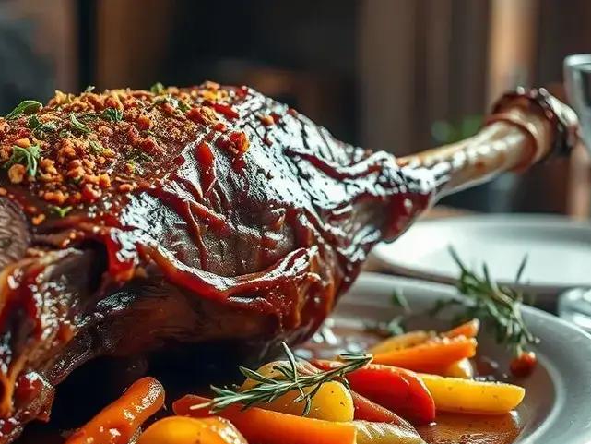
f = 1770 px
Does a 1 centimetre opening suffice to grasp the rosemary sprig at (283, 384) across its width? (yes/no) No.
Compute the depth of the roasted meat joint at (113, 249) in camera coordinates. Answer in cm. 79.1
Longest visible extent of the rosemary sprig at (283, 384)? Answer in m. 0.084
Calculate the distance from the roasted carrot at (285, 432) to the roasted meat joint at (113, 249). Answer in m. 0.112
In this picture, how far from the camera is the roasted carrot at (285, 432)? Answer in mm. 789
